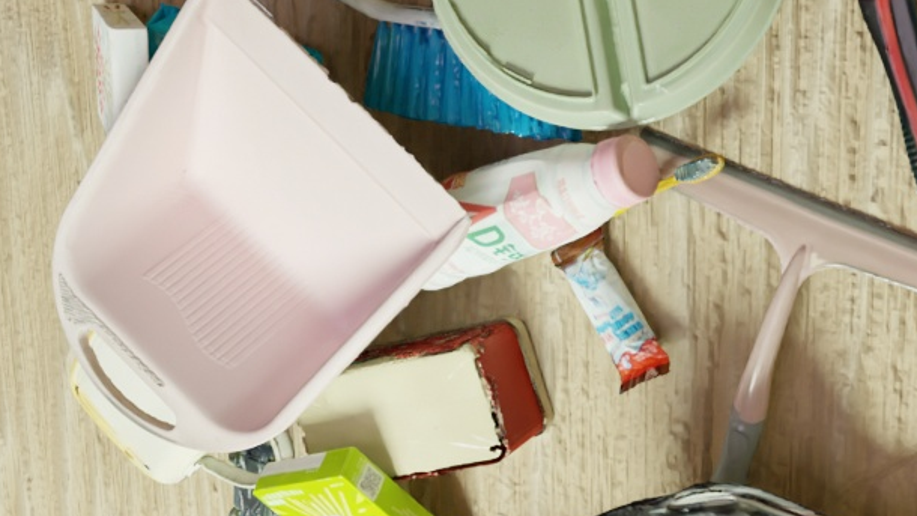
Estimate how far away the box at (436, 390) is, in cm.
93.2
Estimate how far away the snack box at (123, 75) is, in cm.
97.2
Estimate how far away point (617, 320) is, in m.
0.858
